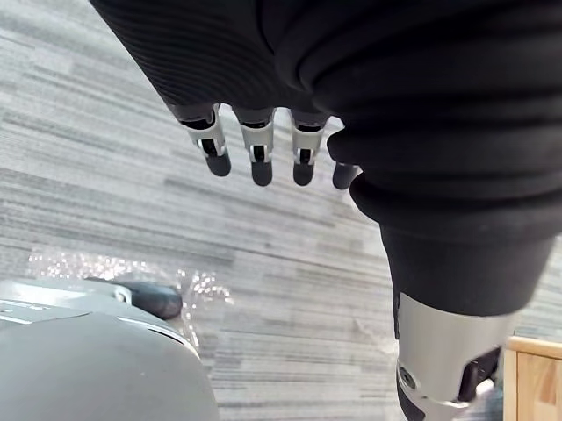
Would you say the surface at (85, 154) is behind the surface at (369, 285), depth-wise, from the camera's view? True or false? False
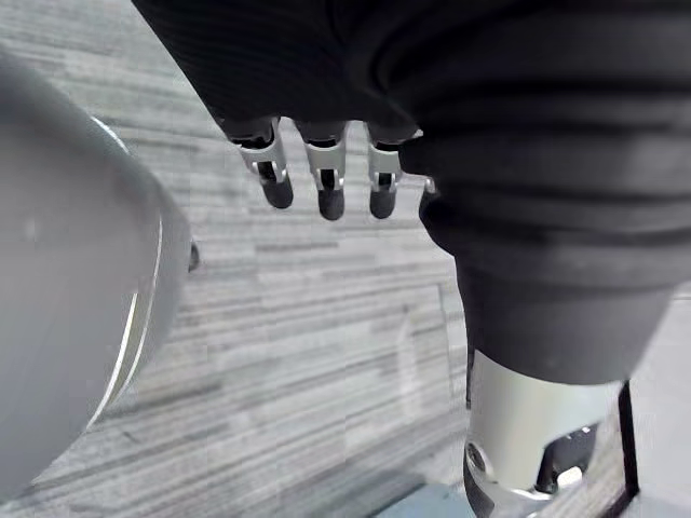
Would you say the surface at (124, 108) is behind the surface at (464, 364), depth-wise, from the camera's view? True or false? False
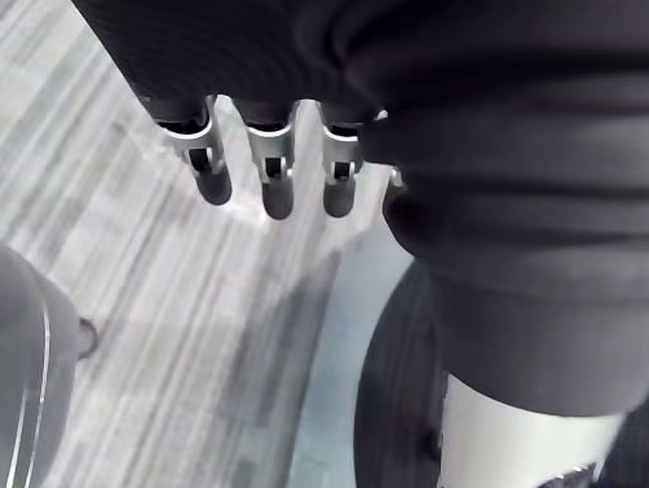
Would you say the surface at (510, 128) is behind the surface at (304, 439), depth-wise, from the camera's view? True or false? False
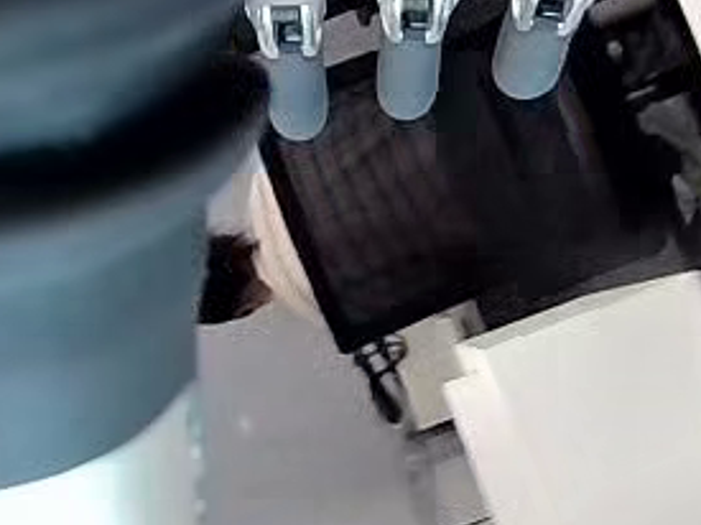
Would you say the surface at (559, 24) is behind the surface at (131, 373), depth-wise, from the camera's view? True or false? True
